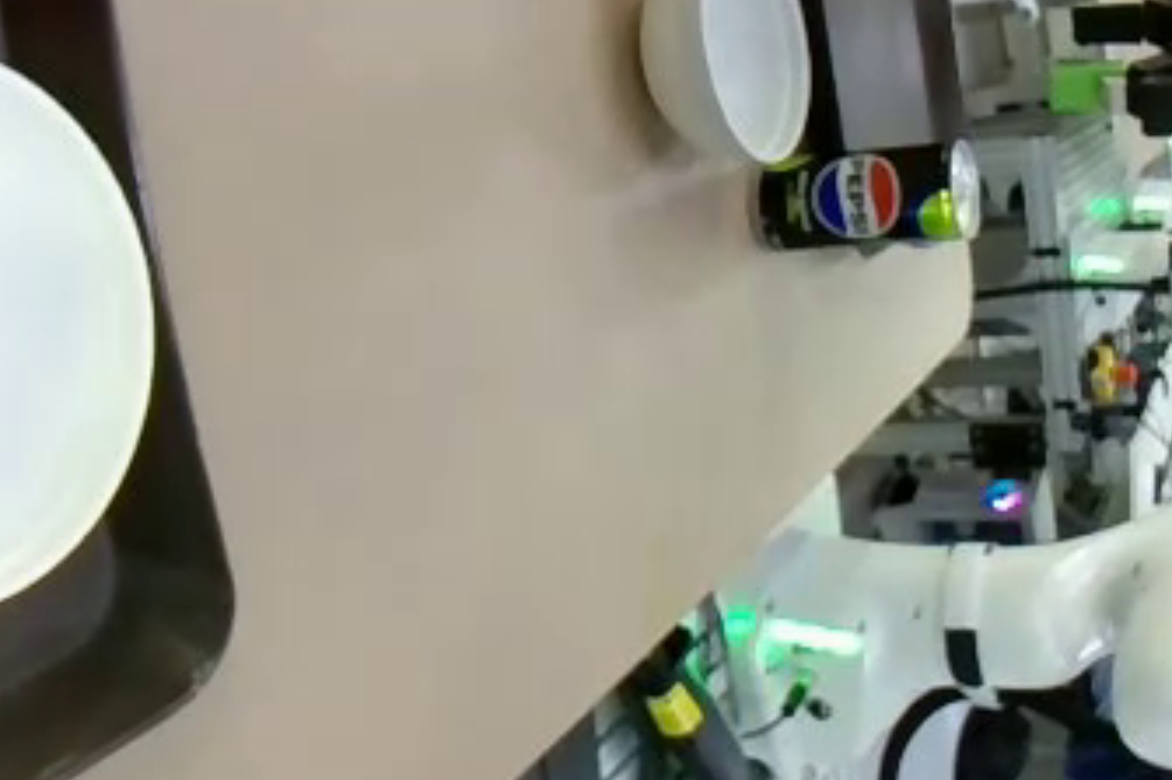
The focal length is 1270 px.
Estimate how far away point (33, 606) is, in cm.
29.9
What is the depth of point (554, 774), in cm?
73.9
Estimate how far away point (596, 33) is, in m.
0.545
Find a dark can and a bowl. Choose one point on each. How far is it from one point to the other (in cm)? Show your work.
Dark can: at (904, 194), depth ≈ 65.2 cm
Bowl: at (701, 54), depth ≈ 52.5 cm
Gap across the image ≈ 11.9 cm
Depth gap = 65.2 - 52.5 = 12.7 cm
Total distance = sqrt(gap across the image^2 + depth gap^2) = sqrt(11.9^2 + 12.7^2) = 17.4 cm
